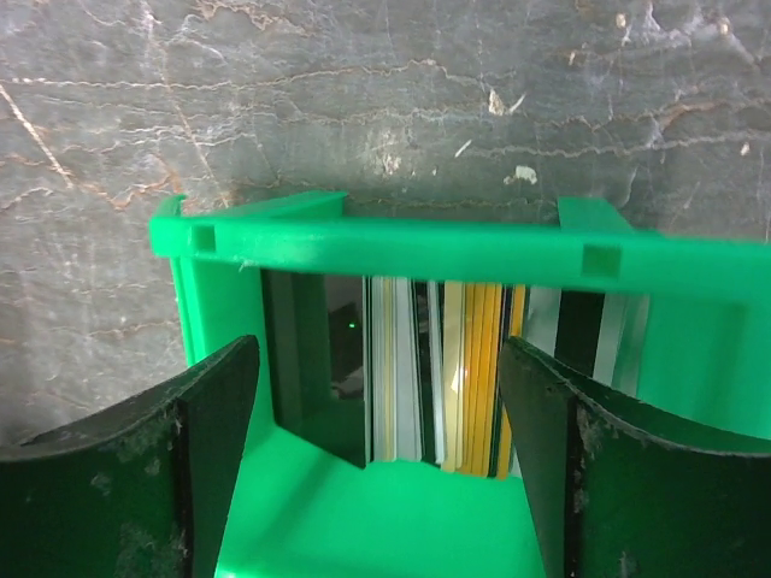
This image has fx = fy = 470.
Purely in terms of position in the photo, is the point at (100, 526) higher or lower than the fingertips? lower
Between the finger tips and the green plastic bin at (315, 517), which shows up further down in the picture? the green plastic bin at (315, 517)
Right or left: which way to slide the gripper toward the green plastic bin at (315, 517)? left
